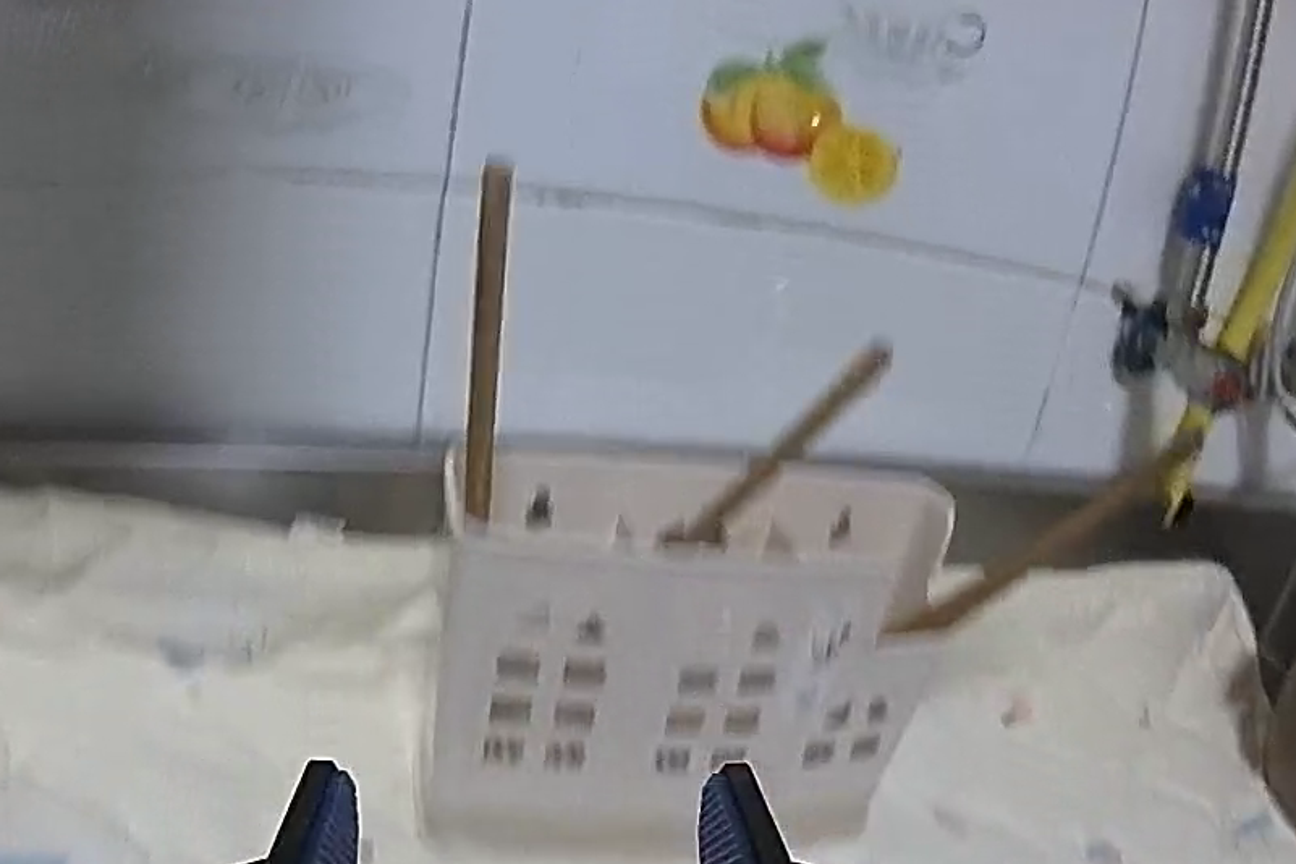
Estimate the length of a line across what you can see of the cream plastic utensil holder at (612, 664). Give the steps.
Real size ≈ 14.7 cm
Edge pixels: (676, 841), (699, 460)
Apparent size = √((699 − 676)² + (841 − 460)²) = 382 px
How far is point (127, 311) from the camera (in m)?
0.375
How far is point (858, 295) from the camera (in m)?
0.435
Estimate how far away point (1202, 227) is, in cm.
41.0
